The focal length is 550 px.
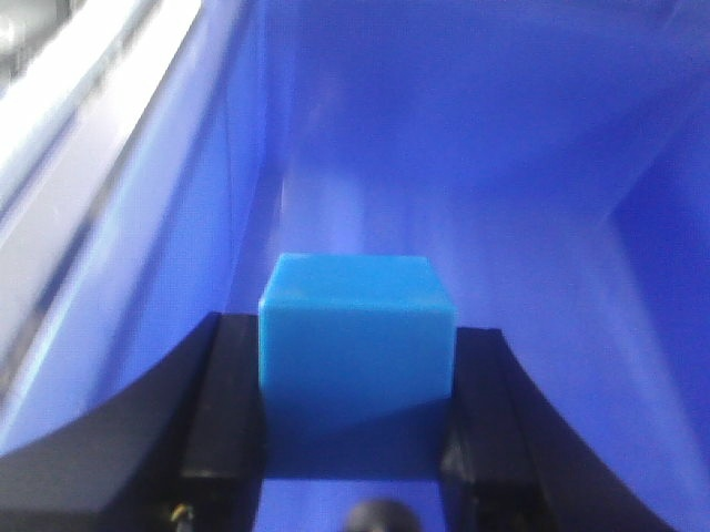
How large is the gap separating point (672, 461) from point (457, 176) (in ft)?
0.787

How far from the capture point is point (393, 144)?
0.419 meters

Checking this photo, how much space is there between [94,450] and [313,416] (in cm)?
3.8

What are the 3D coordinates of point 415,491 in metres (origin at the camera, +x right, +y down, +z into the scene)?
(0.043, 0.144, 0.313)

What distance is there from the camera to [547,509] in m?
0.066

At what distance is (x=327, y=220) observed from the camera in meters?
0.419

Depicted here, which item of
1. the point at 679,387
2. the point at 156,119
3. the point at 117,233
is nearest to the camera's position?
the point at 117,233

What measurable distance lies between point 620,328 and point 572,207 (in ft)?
0.357

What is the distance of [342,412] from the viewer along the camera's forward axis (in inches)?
3.77

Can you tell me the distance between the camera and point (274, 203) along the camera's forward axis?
42.0 cm

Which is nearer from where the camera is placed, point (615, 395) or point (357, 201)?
point (615, 395)

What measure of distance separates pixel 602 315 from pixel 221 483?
1.273 ft

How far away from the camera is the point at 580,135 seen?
0.408 m

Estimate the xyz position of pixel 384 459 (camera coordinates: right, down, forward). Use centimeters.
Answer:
(0.8, 4.0, 9.9)

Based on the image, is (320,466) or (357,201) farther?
(357,201)

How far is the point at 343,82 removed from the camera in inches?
15.07

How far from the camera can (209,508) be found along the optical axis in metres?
0.076

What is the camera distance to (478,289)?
15.82 inches

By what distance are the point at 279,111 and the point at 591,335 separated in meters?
0.276

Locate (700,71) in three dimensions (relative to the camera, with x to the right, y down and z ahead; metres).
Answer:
(0.237, -0.111, 0.362)

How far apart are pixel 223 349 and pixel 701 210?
1.176 ft

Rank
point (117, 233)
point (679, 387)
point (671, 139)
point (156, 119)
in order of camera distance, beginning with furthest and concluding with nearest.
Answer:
point (671, 139) → point (679, 387) → point (156, 119) → point (117, 233)

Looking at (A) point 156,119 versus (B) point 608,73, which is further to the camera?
(B) point 608,73
